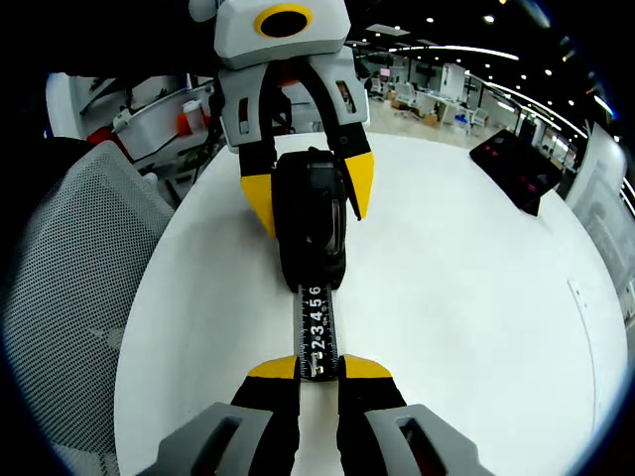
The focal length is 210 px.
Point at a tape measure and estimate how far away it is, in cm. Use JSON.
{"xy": [316, 346], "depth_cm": 11.9}
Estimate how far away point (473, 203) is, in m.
0.243
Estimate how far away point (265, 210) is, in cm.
14.6
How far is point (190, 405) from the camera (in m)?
0.097
